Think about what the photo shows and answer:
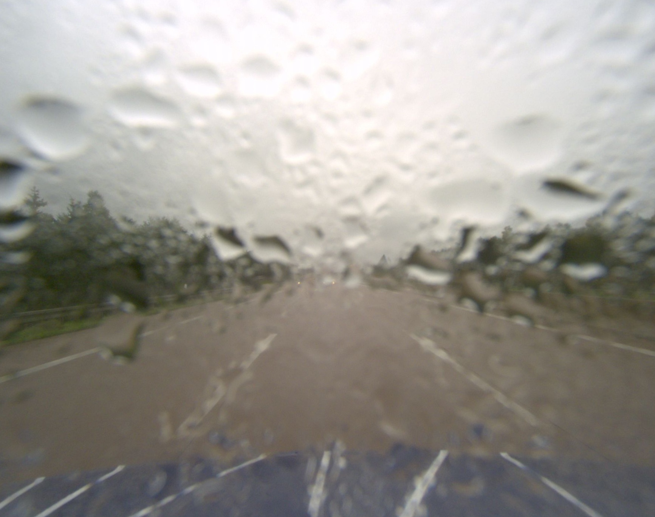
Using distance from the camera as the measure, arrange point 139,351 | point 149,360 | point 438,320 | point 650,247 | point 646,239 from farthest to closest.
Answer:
1. point 646,239
2. point 650,247
3. point 438,320
4. point 139,351
5. point 149,360

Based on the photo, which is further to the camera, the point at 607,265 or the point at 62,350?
the point at 607,265

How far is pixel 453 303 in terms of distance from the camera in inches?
705

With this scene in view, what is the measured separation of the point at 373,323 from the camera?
1143cm

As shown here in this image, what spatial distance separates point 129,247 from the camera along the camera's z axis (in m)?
42.5

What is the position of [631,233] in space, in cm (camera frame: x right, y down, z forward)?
(5824, -466, 6633)

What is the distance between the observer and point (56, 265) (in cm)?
3038

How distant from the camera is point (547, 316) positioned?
10.5m

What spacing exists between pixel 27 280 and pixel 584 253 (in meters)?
91.7

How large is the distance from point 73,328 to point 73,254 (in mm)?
26022

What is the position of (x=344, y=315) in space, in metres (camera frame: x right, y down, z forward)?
(0.67, 2.36, 13.94)

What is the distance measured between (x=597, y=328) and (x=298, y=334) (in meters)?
7.67

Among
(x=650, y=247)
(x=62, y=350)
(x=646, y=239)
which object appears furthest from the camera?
(x=646, y=239)

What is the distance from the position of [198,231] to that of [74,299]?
42.8 m

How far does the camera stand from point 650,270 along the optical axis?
57.0 m

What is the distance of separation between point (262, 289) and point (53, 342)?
106 feet

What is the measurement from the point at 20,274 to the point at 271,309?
81.0ft

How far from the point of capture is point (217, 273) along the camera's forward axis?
71701 millimetres

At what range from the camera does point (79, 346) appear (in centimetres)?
904

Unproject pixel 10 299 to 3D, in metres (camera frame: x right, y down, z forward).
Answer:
(-24.62, 3.24, 26.52)

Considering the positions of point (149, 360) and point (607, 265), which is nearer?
point (149, 360)

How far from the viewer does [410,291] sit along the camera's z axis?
28125 mm
